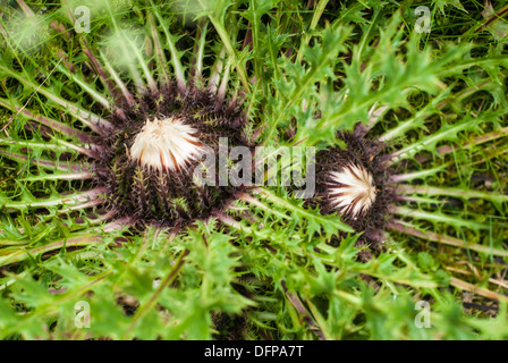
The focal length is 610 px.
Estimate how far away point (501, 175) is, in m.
0.32
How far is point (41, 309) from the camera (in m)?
0.21
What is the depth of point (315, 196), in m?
0.28
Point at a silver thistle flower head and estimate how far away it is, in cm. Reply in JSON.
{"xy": [166, 145], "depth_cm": 24.8}
